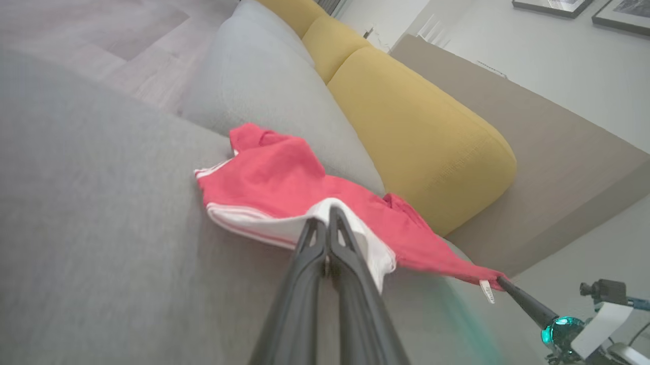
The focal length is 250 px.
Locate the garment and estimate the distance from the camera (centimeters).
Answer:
(273,178), 25.9 centimeters

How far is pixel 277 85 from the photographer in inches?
26.88

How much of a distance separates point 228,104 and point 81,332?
462 mm

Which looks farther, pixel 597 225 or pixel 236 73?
pixel 597 225

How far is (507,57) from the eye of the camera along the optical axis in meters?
1.333

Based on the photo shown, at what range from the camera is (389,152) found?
907mm

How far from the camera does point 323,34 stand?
2.045 metres

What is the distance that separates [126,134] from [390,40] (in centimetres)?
203.0

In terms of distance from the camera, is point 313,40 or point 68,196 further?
point 313,40

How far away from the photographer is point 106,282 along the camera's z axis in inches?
5.46

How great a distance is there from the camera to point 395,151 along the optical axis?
881 millimetres

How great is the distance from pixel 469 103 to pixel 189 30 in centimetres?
180.6

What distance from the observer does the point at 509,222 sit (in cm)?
81.0

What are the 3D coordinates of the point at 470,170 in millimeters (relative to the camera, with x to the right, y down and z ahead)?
(426, -69, 718)

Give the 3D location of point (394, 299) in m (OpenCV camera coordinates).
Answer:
(0.085, 0.130, 0.303)

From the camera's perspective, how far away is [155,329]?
139 millimetres

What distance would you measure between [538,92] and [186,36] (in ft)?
6.517

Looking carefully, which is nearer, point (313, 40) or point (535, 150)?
point (535, 150)
